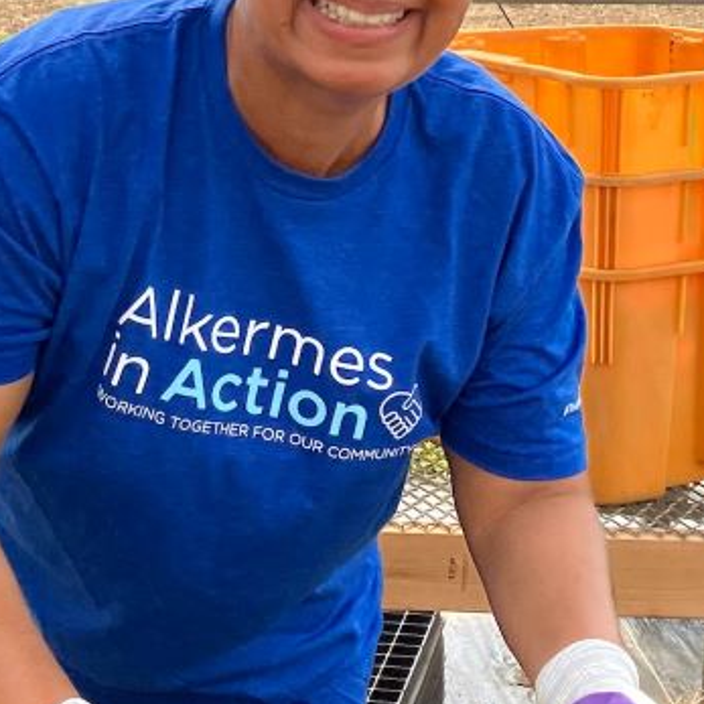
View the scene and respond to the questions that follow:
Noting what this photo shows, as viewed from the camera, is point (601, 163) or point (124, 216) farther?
point (601, 163)

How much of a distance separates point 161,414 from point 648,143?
1467 millimetres

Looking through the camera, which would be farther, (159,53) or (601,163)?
(601,163)

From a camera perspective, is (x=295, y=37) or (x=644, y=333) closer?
(x=295, y=37)

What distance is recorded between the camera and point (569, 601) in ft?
5.20

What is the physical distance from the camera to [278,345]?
58.7 inches

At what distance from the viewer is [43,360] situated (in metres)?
1.49

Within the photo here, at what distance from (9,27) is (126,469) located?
6820 millimetres

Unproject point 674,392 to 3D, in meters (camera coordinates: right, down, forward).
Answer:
(0.57, 0.07, 3.00)

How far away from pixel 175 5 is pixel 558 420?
1.74 ft

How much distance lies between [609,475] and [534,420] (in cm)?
136

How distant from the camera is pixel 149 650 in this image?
165 centimetres

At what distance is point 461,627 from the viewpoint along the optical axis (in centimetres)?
403

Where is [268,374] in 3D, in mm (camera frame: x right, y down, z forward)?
(-72, 19, 1492)

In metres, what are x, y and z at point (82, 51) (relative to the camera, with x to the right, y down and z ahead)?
(-0.23, -0.25, 1.46)

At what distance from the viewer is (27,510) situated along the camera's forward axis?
160cm

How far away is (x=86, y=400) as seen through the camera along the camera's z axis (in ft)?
4.89

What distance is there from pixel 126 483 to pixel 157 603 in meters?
0.15

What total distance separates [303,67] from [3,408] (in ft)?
1.23

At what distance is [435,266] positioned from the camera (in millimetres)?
1543

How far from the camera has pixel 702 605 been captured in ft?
9.38
